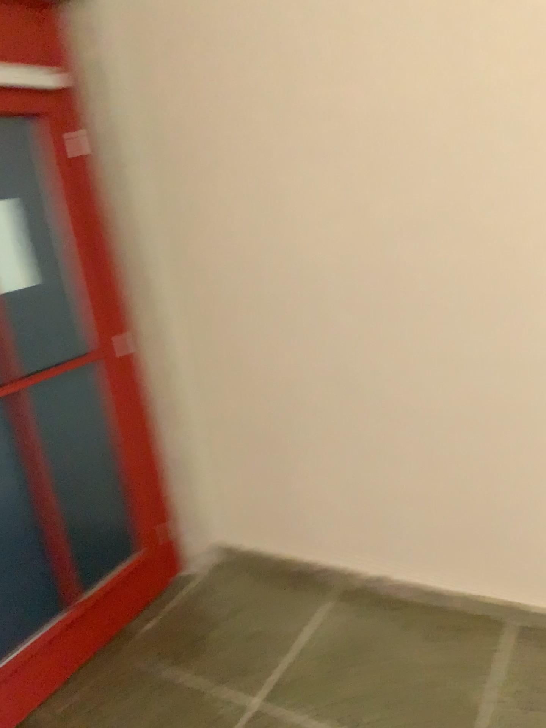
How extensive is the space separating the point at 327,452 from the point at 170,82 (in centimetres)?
153

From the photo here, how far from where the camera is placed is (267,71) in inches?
81.1

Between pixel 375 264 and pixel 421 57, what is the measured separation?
64 cm

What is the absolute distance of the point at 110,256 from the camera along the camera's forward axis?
243cm

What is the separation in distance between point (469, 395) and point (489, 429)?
0.43 feet

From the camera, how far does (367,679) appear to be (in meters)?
2.01

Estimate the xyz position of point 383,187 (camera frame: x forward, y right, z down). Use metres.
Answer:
(1.97, 0.36, -0.55)

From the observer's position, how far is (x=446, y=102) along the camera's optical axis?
1.80 m

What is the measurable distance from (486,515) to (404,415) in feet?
1.46

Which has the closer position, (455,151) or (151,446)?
(455,151)

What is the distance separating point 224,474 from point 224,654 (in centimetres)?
75

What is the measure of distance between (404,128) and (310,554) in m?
1.73

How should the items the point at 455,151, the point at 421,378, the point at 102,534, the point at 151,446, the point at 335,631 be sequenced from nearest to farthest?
1. the point at 455,151
2. the point at 421,378
3. the point at 335,631
4. the point at 102,534
5. the point at 151,446

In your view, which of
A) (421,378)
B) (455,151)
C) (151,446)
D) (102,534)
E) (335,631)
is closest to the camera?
(455,151)

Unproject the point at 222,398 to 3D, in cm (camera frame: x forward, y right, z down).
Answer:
(260, -21, 18)

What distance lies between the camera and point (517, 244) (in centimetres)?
182

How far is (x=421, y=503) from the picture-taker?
225 cm

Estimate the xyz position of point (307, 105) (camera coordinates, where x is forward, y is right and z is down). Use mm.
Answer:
(2021, 118, -835)

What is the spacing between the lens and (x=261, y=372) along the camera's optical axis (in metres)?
2.45

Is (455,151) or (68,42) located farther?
(68,42)

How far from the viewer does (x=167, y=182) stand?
2410 millimetres

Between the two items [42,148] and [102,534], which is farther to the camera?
[102,534]

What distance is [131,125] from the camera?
2.38 m
